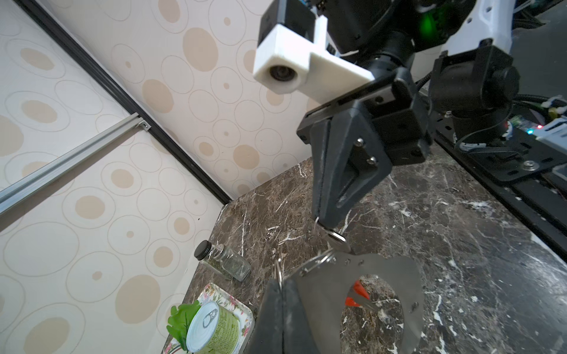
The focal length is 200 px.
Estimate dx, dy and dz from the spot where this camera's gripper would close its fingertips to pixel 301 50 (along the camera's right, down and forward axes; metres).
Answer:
(0.013, -0.125, 0.029)

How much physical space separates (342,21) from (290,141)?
0.546 m

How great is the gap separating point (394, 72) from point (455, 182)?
28.6 centimetres

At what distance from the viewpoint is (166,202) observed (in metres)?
0.679

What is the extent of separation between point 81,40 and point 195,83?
35.4cm

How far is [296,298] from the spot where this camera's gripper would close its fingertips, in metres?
0.019

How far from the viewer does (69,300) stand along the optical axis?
16.32 inches

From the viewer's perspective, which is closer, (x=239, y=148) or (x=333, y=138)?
(x=333, y=138)

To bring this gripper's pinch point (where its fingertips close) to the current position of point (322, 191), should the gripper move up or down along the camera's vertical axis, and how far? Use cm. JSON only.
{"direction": "up", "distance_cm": 4.1}

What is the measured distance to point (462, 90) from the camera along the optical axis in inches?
10.51

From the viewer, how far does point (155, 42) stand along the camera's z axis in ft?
1.919

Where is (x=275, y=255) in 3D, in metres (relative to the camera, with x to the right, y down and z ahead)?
(-0.014, 0.167, 0.455)

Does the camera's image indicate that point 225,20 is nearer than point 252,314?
No

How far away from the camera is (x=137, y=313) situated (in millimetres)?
497

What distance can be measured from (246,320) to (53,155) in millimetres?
586

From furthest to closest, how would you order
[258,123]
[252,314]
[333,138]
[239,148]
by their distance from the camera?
[239,148] > [258,123] > [252,314] > [333,138]

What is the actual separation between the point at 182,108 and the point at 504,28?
30.22 inches

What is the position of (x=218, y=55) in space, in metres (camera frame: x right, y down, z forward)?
(-0.187, -0.339, 0.589)

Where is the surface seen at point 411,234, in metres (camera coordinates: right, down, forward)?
(0.202, 0.084, 0.307)

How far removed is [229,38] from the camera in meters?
0.563

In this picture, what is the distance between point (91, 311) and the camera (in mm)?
436

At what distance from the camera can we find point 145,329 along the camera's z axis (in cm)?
49.7

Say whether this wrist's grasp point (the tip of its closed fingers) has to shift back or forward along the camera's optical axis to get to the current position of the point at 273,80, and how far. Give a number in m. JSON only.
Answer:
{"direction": "forward", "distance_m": 0.046}

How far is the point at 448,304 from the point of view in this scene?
0.757 feet

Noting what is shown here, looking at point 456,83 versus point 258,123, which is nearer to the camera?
point 456,83

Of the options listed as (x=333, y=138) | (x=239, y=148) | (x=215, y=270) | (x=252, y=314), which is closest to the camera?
(x=333, y=138)

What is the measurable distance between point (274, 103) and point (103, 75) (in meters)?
0.554
